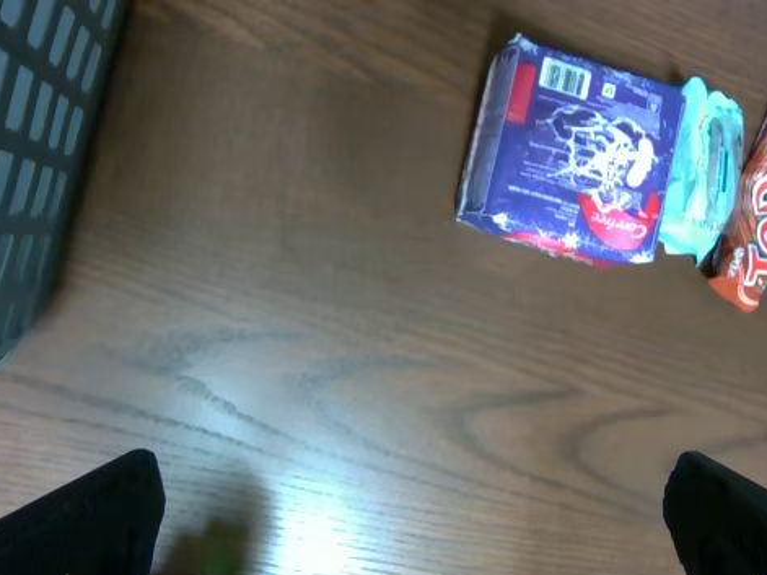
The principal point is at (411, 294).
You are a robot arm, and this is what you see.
<question>The barcode label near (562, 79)'s position minus the fingertip position, in camera axes x right, y down, z forward, units of meters: what is it?</question>
<answer>(0.095, -0.168, 0.233)</answer>
<question>How would the fingertips need to move, in meters along the camera axes x right, y down, z forward, to reach the green packet? Give x, y, z.</question>
<answer>(0.208, -0.128, 0.274)</answer>
